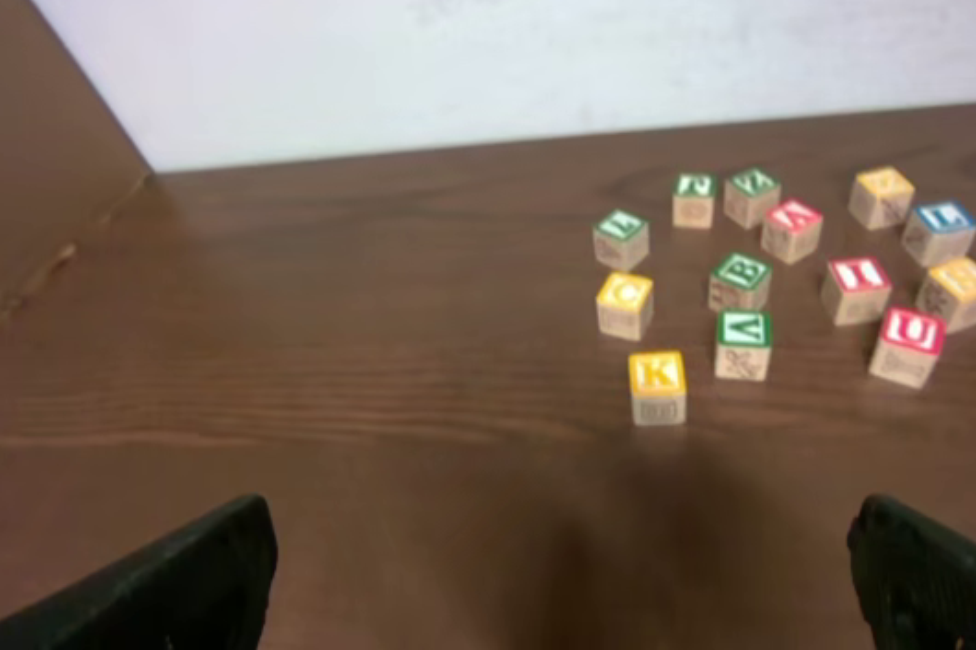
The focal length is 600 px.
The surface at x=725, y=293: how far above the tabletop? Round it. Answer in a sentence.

Its height is 0.02 m.

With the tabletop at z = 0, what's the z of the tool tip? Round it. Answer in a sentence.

The tips are 0.21 m up.

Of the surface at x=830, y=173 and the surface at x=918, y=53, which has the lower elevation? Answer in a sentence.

It's the surface at x=830, y=173.

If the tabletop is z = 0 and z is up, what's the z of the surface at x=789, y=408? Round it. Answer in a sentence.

Its height is 0.00 m.

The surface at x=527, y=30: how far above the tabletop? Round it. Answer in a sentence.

Its height is 0.10 m.

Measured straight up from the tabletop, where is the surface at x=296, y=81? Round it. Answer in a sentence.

Its height is 0.08 m.

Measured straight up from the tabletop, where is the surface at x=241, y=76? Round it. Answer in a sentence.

It's 0.09 m up.

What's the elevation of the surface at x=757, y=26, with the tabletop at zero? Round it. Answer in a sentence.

Its height is 0.09 m.

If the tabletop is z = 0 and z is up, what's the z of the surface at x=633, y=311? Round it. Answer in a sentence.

Its height is 0.03 m.

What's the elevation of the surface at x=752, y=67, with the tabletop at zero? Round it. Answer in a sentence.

It's 0.05 m up.

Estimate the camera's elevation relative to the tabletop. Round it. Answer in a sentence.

The camera is at 0.30 m.

